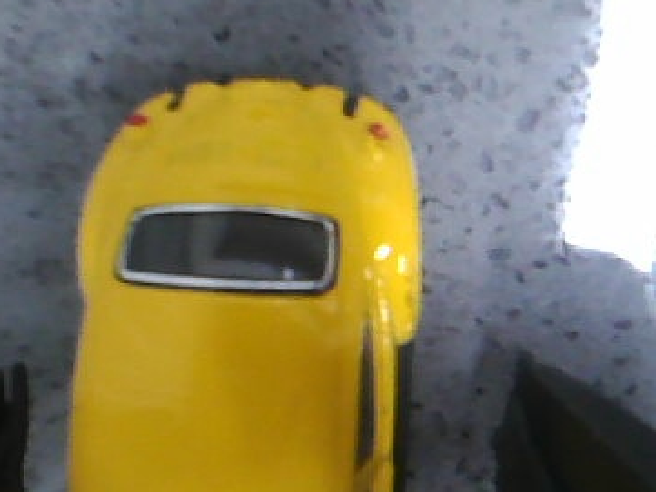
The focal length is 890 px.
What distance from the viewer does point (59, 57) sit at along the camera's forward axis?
138 millimetres

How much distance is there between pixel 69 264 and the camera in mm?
142

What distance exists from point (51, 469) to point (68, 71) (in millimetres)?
66

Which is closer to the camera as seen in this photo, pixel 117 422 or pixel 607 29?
pixel 117 422

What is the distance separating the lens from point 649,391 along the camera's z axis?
0.136 m

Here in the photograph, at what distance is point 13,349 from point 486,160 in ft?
0.269

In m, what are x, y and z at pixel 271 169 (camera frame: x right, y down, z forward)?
(-0.007, -0.009, 0.110)

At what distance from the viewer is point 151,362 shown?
10.3 centimetres

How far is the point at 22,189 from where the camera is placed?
0.142m

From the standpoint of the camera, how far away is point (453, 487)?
14.1 centimetres

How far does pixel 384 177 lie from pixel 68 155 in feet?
0.181

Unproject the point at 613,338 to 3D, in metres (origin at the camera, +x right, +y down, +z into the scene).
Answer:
(0.041, 0.013, 0.135)

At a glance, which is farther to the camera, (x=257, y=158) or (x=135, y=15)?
(x=135, y=15)

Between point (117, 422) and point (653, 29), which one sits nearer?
point (117, 422)

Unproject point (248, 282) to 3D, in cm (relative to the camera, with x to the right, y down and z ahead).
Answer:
(-0.9, 0.4, 10.4)

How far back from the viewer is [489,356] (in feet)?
0.451

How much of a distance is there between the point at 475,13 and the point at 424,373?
0.178 ft

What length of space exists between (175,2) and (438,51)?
0.041 m

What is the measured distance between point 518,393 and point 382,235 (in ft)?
0.083

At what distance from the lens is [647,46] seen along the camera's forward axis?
0.129 m

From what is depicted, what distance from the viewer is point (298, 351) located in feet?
0.335
